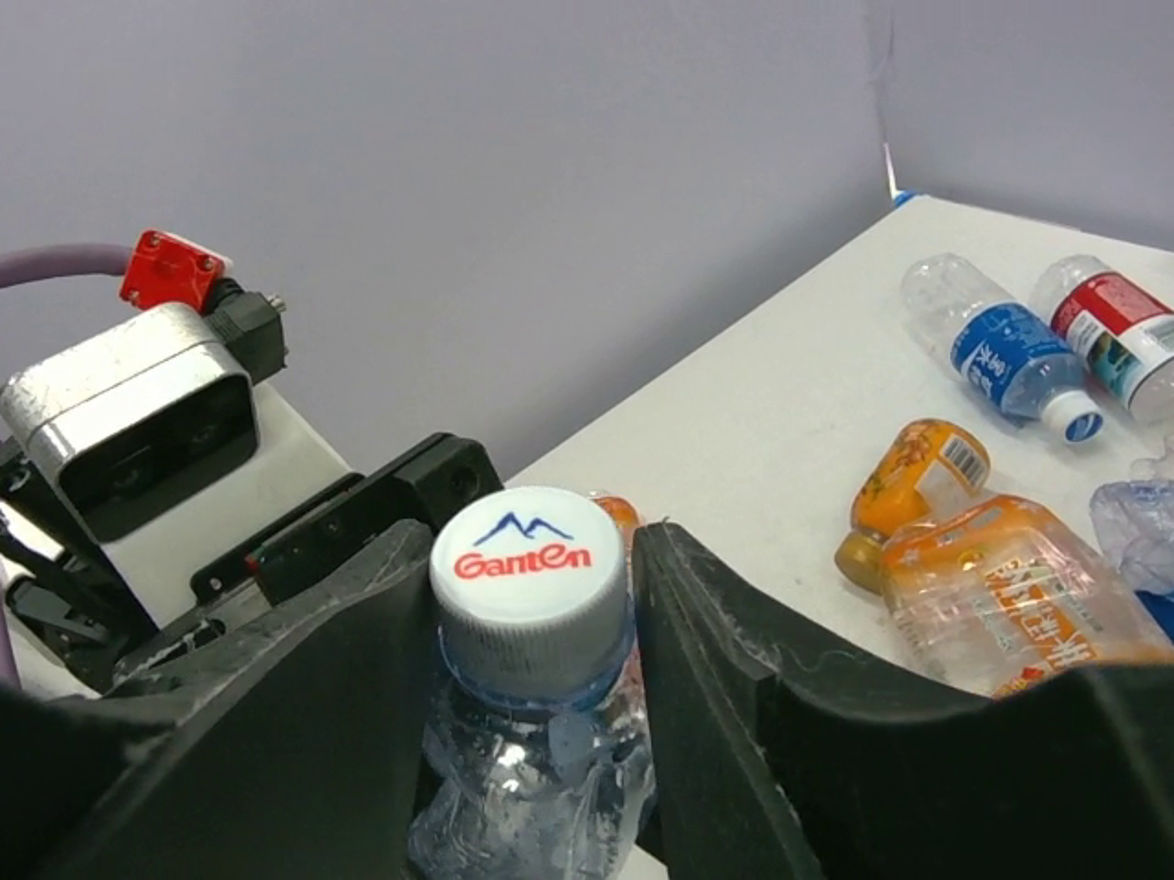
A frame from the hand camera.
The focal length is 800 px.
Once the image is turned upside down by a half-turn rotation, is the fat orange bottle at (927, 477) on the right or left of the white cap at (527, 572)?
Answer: left
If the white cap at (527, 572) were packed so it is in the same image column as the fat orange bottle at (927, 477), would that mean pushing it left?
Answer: no
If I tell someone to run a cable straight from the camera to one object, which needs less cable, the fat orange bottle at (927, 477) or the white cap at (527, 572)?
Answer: the white cap
